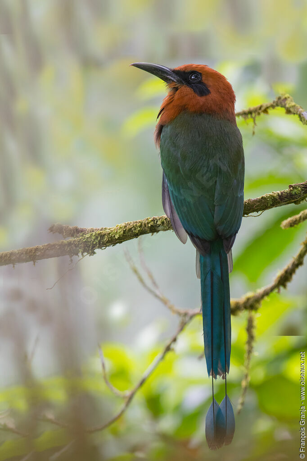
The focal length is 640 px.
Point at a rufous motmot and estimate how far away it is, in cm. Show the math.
Position in the image: (205, 203)
Opposite edges: (191, 65), (225, 444)
Apparent size = √((225 − 191)² + (444 − 65)²) = 381 px
Actual size ≈ 39.0 cm
Distance = focal length × actual size ÷ apparent size = 640 × 39.0 ÷ 381 = 65.5 cm
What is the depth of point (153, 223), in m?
0.66
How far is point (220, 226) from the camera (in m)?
0.63
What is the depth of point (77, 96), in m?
0.93
